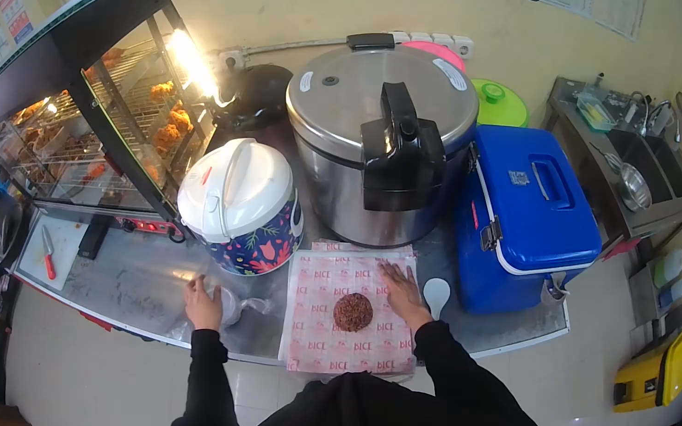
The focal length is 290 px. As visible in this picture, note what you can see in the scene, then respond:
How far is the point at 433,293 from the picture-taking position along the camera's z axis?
600mm

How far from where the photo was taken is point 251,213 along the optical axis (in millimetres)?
538

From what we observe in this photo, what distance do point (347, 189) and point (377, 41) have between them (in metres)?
0.353

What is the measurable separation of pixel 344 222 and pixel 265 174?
0.223m

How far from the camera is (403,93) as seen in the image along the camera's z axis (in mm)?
380

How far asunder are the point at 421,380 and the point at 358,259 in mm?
320

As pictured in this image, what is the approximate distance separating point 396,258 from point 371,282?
9.2cm

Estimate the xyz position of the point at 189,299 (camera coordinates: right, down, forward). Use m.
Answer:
(-0.283, 0.173, 0.477)

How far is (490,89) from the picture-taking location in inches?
22.36

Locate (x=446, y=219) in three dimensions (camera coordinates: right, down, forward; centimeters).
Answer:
(27.2, 2.2, 70.2)

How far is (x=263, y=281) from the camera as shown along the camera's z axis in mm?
652

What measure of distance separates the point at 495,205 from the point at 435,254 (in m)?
0.281

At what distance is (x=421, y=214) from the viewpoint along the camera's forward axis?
642 millimetres

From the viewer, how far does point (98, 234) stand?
0.681 metres

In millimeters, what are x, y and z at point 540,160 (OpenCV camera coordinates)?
(395, -91, 453)

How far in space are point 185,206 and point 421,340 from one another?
527 millimetres

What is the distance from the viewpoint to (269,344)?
1.788 ft

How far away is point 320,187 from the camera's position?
0.596 meters
